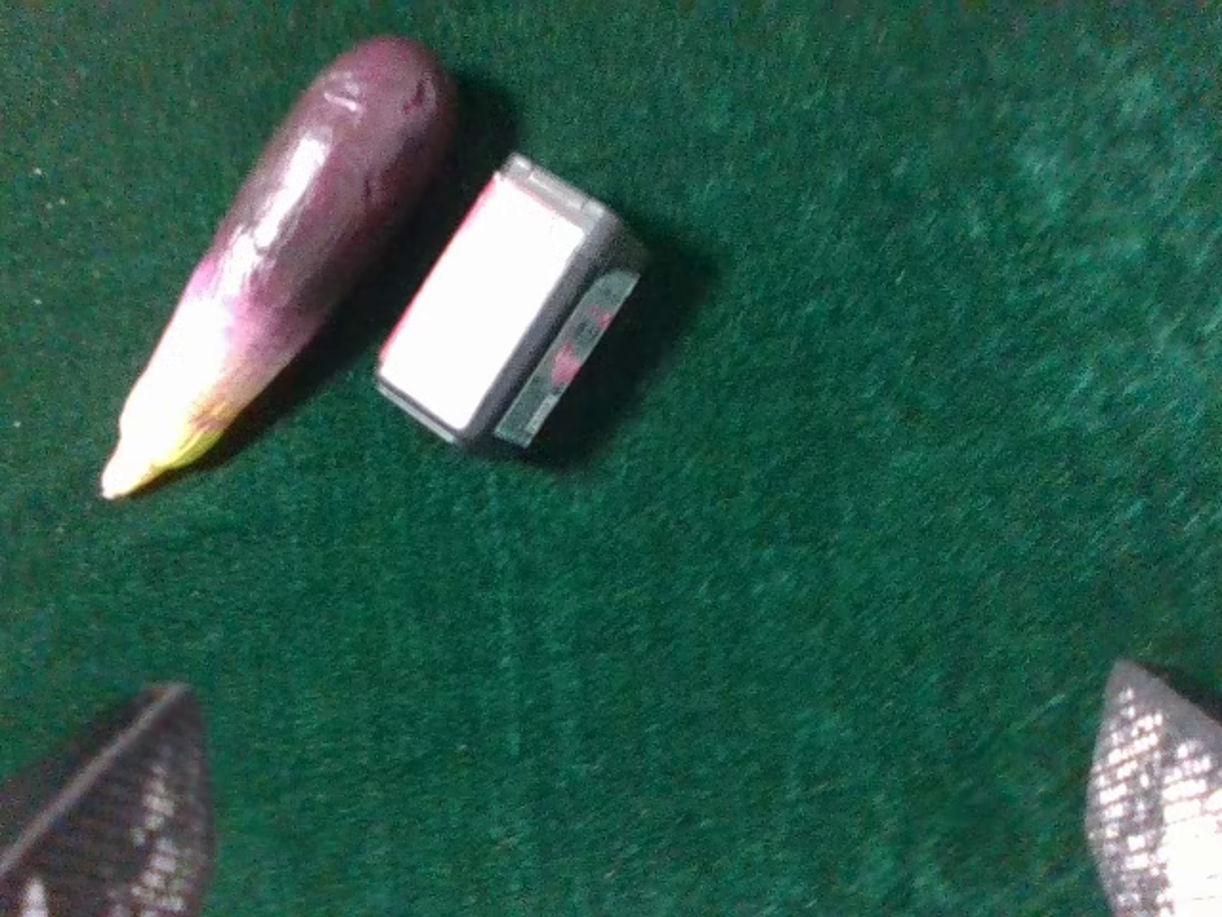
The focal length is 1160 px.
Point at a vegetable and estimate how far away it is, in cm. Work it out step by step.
Position in the image: (346, 167)
Edge pixels: (115, 497), (426, 50)
Apparent size = √((426 − 115)² + (497 − 50)²) = 545 px
Actual size ≈ 17.4 cm
Depth = focal length × actual size ÷ apparent size = 1160 × 17.4 ÷ 545 = 37.0 cm
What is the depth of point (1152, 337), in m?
0.336
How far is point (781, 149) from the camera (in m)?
0.361
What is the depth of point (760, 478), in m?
0.352
